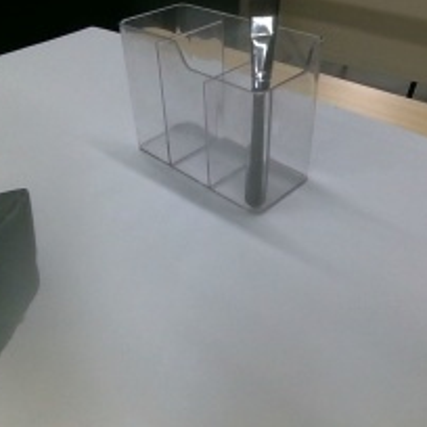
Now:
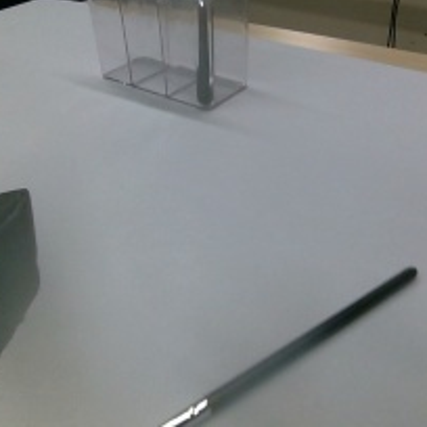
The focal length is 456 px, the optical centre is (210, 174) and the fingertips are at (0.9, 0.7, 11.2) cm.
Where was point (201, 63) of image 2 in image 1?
[254, 161]
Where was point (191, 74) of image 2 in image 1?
[240, 157]
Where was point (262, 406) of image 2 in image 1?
out of view
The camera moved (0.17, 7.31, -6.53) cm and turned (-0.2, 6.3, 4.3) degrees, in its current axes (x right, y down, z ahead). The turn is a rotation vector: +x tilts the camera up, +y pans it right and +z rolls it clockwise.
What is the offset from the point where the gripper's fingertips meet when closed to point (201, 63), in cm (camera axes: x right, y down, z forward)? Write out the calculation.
In image 1: (254, 161)
Lens distortion: small
Corrected for the turn = (254, 161) rotated by (0.2, -6.3, -4.3) degrees = (203, 158)
Shift in y = 158 - 63 = 95 px
Pixels from centre = 158 - 174 = -16 px
Depth = (focal length · move down - pixels from centre · move ahead) / shift = (456 · 7.31 - (-16) · (-6.53)) / 95 = (3333.36 - 104.48) / 95 = 3228.88 / 95 = 34.0 cm
Right of the camera = (x - centre x) · depth / focal length = (201 - 210) · 34.0 / 456 = -0.7 cm
Down from the camera = (y - centre y) · depth / focal length = (63 - 174) · 34.0 / 456 = -8.3 cm
From the fingertips = (right, down, depth) - fingertips = (-0.7, -8.3, 34.0) - (0.9, 0.7, 11.2) = (-1.6, -9.0, 22.8) cm
If I closed now, would that point be between the fingertips? no
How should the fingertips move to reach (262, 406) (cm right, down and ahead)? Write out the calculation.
In image 1: out of view, so can't triangulate
Estimated depth ≈ 16.5 cm
Right of the camera = (x - centre x) · depth / focal length = (262 - 210) · 16.5 / 456 = 1.9 cm
Down from the camera = (y - centre y) · depth / focal length = (406 - 174) · 16.5 / 456 = 8.4 cm
From the fingertips = (right, down, depth) - fingertips = (1.9, 8.4, 16.5) - (0.9, 0.7, 11.2) = (1.0, 7.7, 5.3) cm
If I closed now, would that point be between the fingertips? no
